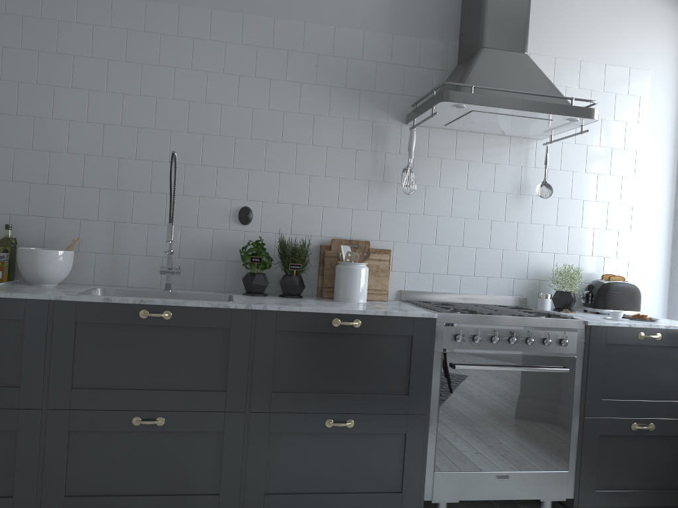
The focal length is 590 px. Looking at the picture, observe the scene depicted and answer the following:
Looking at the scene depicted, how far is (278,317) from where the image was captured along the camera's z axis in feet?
8.59

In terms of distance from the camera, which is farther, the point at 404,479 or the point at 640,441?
the point at 640,441

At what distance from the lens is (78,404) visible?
2.47 metres

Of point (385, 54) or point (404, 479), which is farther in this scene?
point (385, 54)

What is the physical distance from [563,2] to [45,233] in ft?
10.5

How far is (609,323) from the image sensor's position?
2921 mm

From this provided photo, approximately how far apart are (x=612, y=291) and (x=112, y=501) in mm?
2787

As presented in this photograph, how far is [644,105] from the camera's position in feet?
11.9

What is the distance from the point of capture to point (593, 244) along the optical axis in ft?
11.8

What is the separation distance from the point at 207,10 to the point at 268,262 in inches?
54.4

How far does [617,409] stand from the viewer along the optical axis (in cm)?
294

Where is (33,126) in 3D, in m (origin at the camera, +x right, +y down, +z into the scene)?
(-1.54, -0.65, 2.99)

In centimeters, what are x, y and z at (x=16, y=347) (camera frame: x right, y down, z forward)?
(-133, 39, 243)

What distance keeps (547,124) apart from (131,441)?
2.55 metres

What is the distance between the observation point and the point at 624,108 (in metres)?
3.61

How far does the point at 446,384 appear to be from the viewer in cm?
278

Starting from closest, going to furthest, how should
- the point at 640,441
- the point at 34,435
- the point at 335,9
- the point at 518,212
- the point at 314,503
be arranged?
the point at 34,435
the point at 314,503
the point at 640,441
the point at 335,9
the point at 518,212

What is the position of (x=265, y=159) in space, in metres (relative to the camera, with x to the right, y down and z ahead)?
(-0.40, -0.51, 3.21)

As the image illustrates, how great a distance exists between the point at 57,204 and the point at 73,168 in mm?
203

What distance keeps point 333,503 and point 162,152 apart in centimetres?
194

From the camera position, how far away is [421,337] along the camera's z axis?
108 inches

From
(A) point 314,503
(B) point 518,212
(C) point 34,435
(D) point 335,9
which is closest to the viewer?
(C) point 34,435
